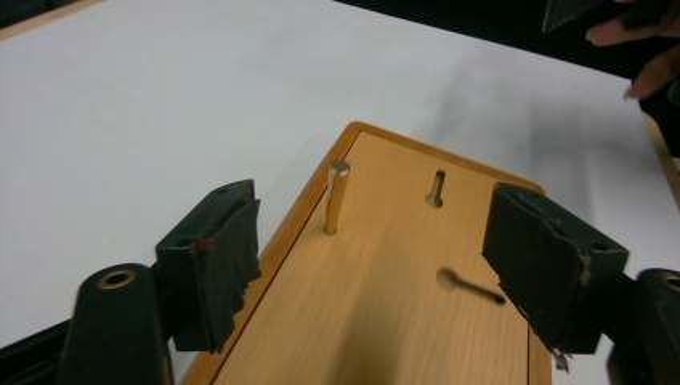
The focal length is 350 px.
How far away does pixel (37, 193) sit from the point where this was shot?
18.0 cm
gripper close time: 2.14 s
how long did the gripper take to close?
It took 2.14 s.
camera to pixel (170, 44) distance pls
29.3 cm
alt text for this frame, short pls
Gripper jaws above a slotted board
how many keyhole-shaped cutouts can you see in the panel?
Two
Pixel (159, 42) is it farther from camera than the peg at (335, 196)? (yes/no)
Yes
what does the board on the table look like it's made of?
Wood or wood-look laminate
